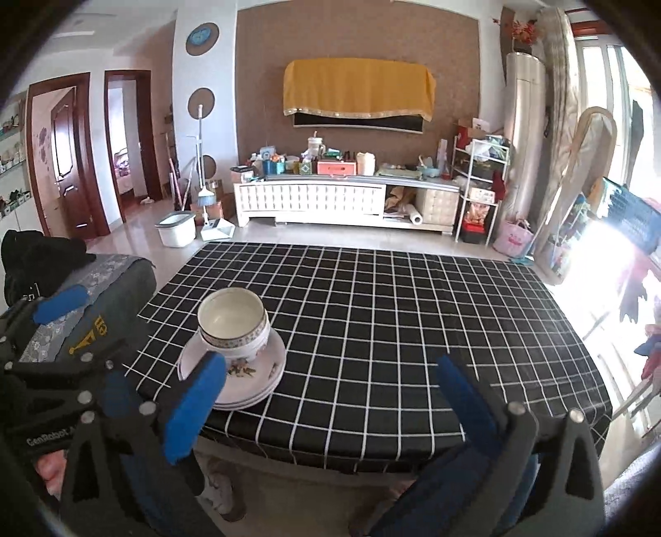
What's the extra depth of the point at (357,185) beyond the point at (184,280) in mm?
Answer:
1075 mm
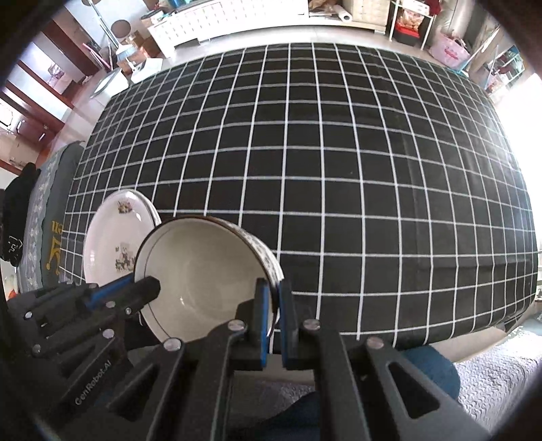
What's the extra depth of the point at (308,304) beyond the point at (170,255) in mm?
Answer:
81 mm
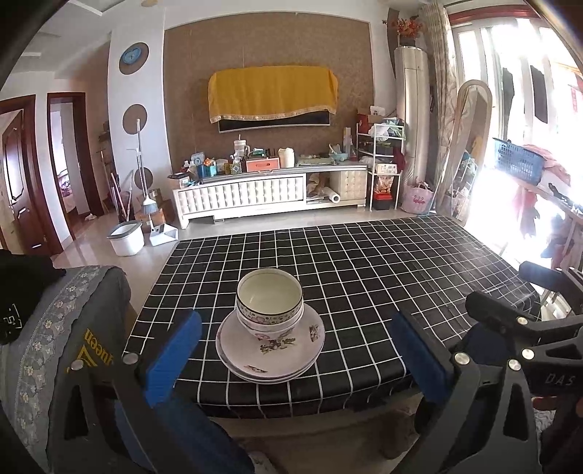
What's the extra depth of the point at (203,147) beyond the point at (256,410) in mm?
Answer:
1553 mm
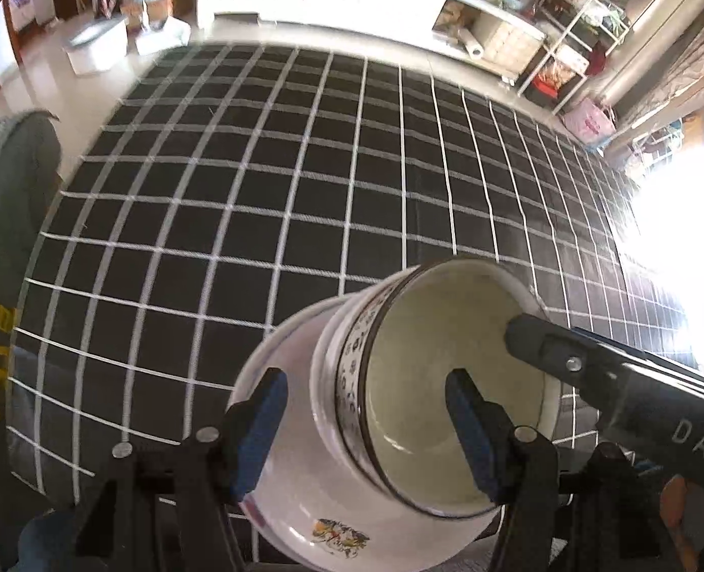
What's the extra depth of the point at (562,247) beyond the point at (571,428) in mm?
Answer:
79 mm
